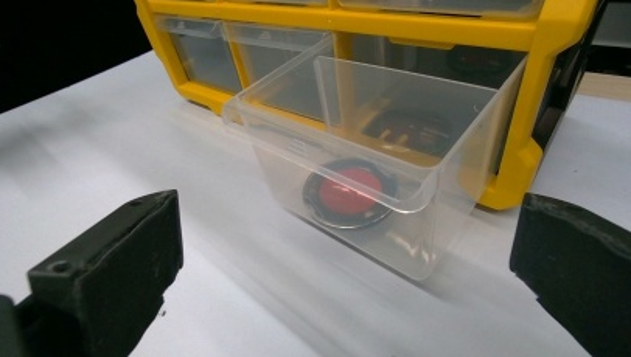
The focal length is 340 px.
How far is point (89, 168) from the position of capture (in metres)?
0.35

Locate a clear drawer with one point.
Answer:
(372, 182)

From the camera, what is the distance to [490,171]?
20.2cm

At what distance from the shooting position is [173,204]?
3.31 inches

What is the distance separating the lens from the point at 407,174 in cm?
12.0

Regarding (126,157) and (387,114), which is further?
(126,157)

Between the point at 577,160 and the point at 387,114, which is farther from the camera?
the point at 577,160

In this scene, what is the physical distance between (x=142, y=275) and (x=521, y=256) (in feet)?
0.29

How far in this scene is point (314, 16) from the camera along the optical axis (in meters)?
0.22

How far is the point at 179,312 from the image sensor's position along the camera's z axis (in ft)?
0.67

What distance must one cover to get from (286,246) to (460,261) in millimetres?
110

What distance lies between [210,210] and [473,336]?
7.82 inches

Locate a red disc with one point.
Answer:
(348,193)

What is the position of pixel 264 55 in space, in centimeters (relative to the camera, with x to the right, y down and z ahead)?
(-4.5, -10.9, 29.8)

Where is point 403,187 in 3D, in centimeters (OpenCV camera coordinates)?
(3.1, 0.3, 12.1)

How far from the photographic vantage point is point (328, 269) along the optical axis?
21.1 cm

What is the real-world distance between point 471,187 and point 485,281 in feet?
0.18

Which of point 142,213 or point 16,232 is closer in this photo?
point 142,213

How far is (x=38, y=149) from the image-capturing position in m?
0.40
